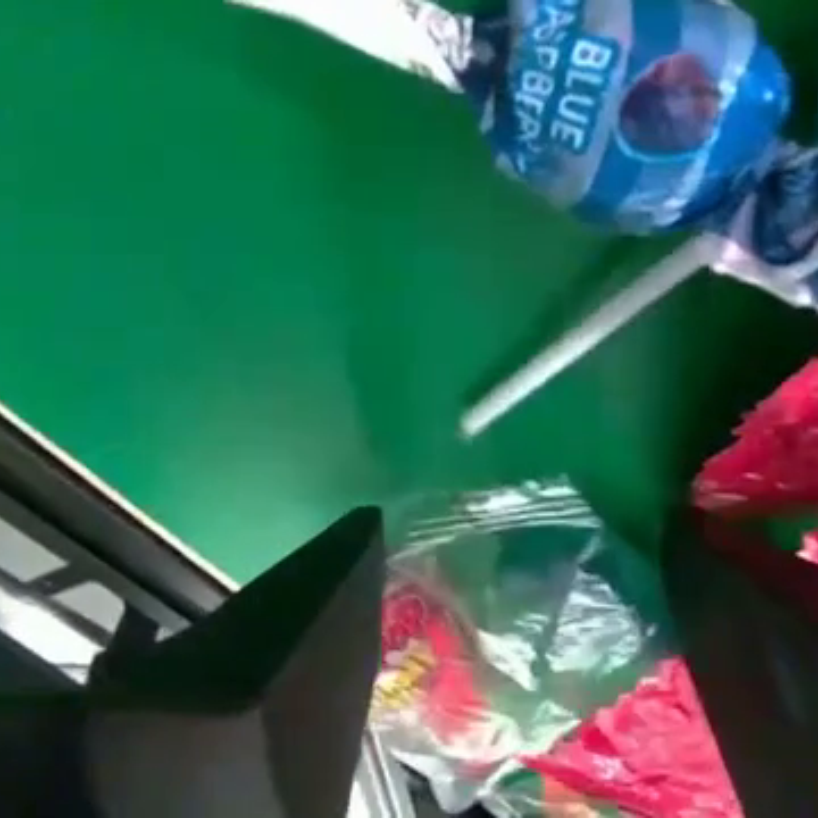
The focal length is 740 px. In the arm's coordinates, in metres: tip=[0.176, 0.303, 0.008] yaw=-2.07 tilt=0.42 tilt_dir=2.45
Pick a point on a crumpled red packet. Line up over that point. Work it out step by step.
Crumpled red packet: pixel (510, 625)
Going straight down, the gripper lands at: (538, 522)
Gap right in the picture ≈ -0.004 m
Gap up in the picture ≈ -0.012 m
Picture right, in the arm's axes = (cos(yaw), sin(yaw)) = (cos(-2.07), sin(-2.07)) = (-0.479, -0.878)
Picture up, in the arm's axes = (-sin(yaw), cos(yaw)) = (0.878, -0.479)
Move = gap right * picture right + gap up * picture up = -0.004 * (-0.479, -0.878) + (-0.012) * (0.878, -0.479) = (-0.009, 0.009) m
New position = tip + move = (0.176, 0.303) + (-0.009, 0.009) = (0.167, 0.312) m
Distance to move = sqrt((-0.009)^2 + 0.009^2) = 0.013 m
Lined up already (within 0.02 m)? 0.013 < 0.02, so yes
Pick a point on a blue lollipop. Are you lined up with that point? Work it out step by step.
Blue lollipop: pixel (639, 103)
Going straight down, the gripper lands at: (538, 522)
Gap right in the picture ≈ 0.004 m
Gap up in the picture ≈ 0.065 m
Picture right, in the arm's axes = (cos(yaw), sin(yaw)) = (cos(-2.07), sin(-2.07)) = (-0.479, -0.878)
Picture up, in the arm's axes = (-sin(yaw), cos(yaw)) = (0.878, -0.479)
Move = gap right * picture right + gap up * picture up = 0.004 * (-0.479, -0.878) + 0.065 * (0.878, -0.479) = (0.055, -0.035) m
New position = tip + move = (0.176, 0.303) + (0.055, -0.035) = (0.231, 0.268) m
Distance to move = sqrt(0.055^2 + (-0.035)^2) = 0.065 m
Lined up (within 0.02 m)? 0.065 >= 0.02, so no
